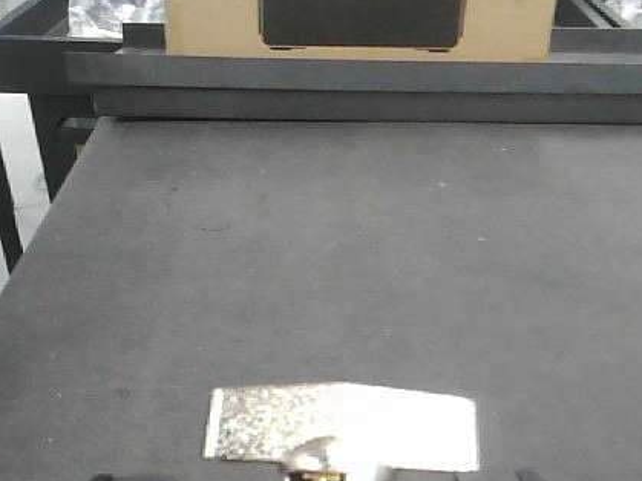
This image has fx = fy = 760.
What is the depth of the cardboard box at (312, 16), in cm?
93.6
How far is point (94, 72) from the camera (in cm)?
95.4
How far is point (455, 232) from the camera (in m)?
0.74
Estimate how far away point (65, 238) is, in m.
0.73
